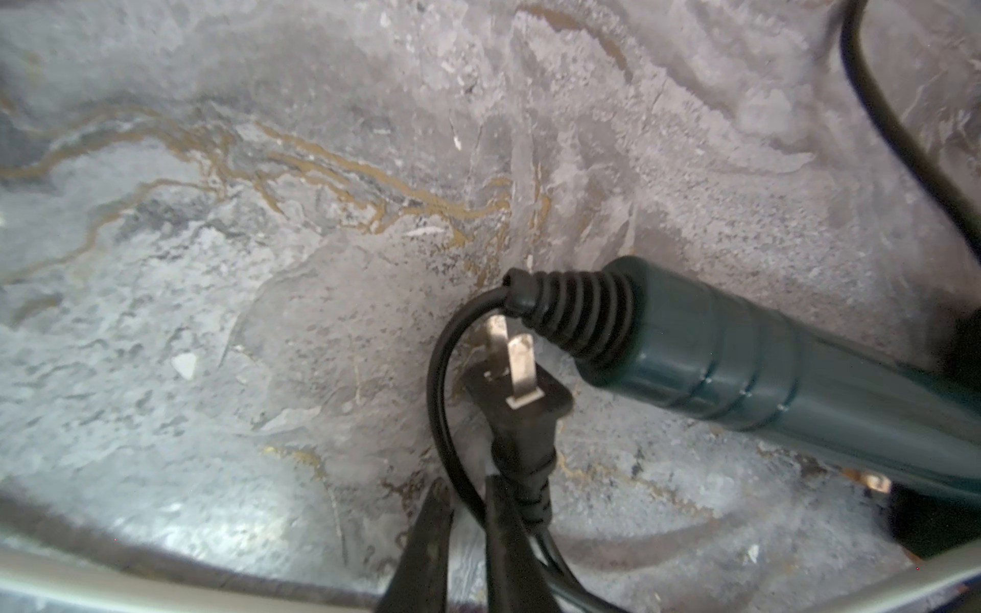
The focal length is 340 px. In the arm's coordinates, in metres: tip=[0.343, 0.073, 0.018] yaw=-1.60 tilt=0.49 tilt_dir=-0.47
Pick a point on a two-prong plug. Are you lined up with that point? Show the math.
Two-prong plug: at (523, 403)
Spot straight below the gripper: (469, 488)
Error right in the image ≈ 0.011 m
Error up in the image ≈ 0.025 m
Image right, in the arm's axes = (cos(yaw), sin(yaw)) = (cos(-1.60), sin(-1.60)) = (-0.029, -1.000)
Image up, in the arm's axes = (-sin(yaw), cos(yaw)) = (1.000, -0.029)
Move = error right · image right + error up · image up = 0.011 · (-0.029, -1.000) + 0.025 · (1.000, -0.029) = (0.025, -0.012) m
New position = tip + move = (0.343, 0.073) + (0.025, -0.012) = (0.368, 0.061) m
Distance to move = √(0.025² + (-0.012)²) = 0.028 m
Lined up (within 0.02 m)? 0.028 ≥ 0.02, so no
